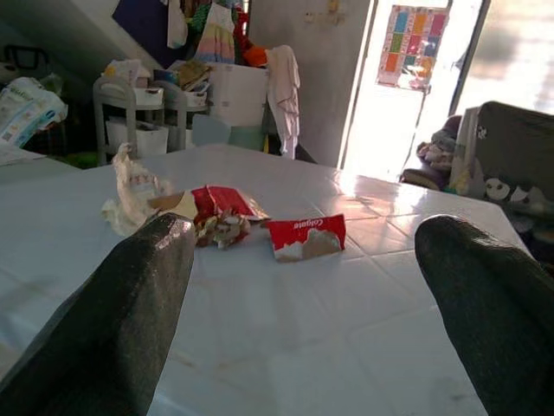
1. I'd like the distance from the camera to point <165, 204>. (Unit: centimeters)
The depth is 49.4 centimeters.
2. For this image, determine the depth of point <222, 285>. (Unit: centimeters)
Roughly 36.2 centimeters from the viewpoint.
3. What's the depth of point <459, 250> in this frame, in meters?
The camera is 0.081 meters from point <459, 250>.
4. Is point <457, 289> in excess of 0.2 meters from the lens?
No
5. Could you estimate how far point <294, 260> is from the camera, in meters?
It's about 0.429 meters away.
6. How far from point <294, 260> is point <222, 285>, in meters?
0.104 meters
